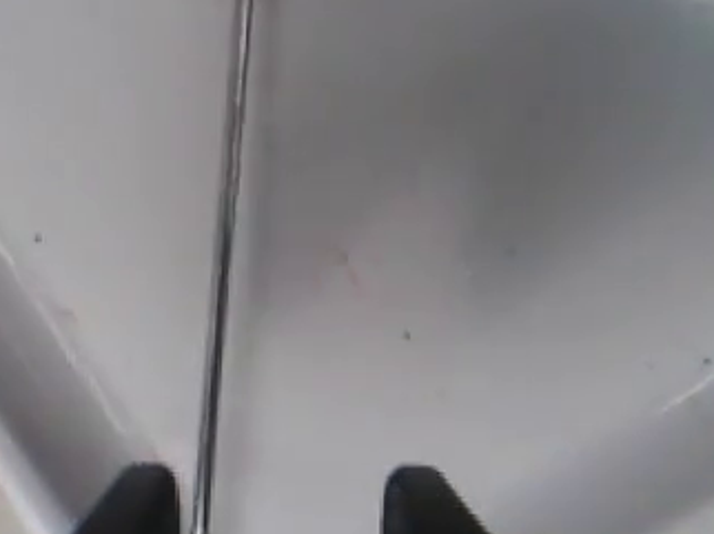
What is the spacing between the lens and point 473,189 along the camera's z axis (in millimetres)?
160

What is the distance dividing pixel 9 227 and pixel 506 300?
7.3cm

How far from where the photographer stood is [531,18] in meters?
0.16

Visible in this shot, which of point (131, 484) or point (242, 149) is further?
point (242, 149)

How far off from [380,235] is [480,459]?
3.7cm

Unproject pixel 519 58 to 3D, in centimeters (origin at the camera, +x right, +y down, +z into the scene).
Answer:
(2.3, -3.0, 15.9)

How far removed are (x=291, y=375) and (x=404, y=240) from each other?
0.085 feet

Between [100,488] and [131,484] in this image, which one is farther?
[100,488]

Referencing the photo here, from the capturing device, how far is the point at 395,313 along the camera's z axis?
161 millimetres

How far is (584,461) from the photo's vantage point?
0.17 m

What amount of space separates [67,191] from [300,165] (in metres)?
0.03

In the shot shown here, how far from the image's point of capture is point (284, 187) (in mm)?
157

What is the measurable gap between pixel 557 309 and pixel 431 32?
0.146 ft

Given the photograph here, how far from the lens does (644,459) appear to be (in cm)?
16.5

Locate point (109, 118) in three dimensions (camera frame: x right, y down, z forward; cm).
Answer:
(-3.5, -2.1, 15.3)

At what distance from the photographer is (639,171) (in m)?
0.16

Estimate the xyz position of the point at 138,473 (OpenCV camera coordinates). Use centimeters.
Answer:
(-2.2, 2.1, 11.1)

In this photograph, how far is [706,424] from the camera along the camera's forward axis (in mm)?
166

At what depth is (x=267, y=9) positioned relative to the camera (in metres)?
0.15

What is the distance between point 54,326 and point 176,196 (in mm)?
26
